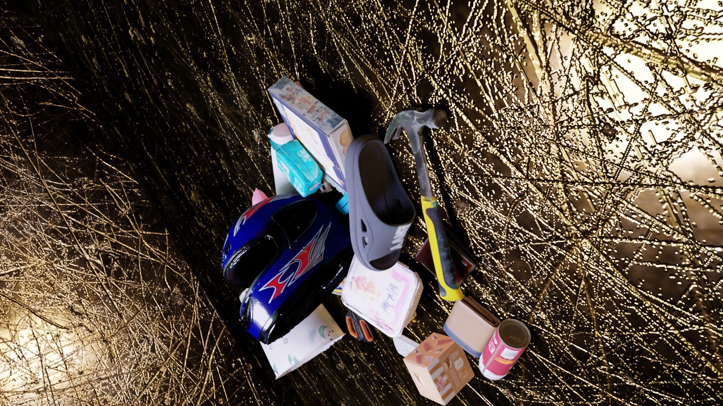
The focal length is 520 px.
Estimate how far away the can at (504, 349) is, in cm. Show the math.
Endpoints: (522, 321), (486, 378)
Actual span ≈ 11.2 cm
Span in the image = √((522 − 486)² + (378 − 321)²) = 67 px
Depth = focal length × actual span ÷ span in the image = 520 × 11.2 ÷ 67 = 86.9 cm
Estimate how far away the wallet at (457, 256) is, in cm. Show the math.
Endpoints: (424, 239), (467, 277)
Actual span ≈ 9.9 cm
Span in the image = √((467 − 424)² + (277 − 239)²) = 57 px
Depth = focal length × actual span ÷ span in the image = 520 × 9.9 ÷ 57 = 90.3 cm
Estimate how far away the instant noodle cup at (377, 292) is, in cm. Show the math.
Endpoints: (349, 268), (414, 313)
Actual span ≈ 15.9 cm
Span in the image = √((414 − 349)² + (313 − 268)²) = 79 px
Depth = focal length × actual span ÷ span in the image = 520 × 15.9 ÷ 79 = 104.7 cm
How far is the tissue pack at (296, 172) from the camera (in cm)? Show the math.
Endpoints: (279, 145), (316, 192)
Actual span ≈ 11.6 cm
Span in the image = √((316 − 279)² + (192 − 145)²) = 60 px
Depth = focal length × actual span ÷ span in the image = 520 × 11.6 ÷ 60 = 100.5 cm
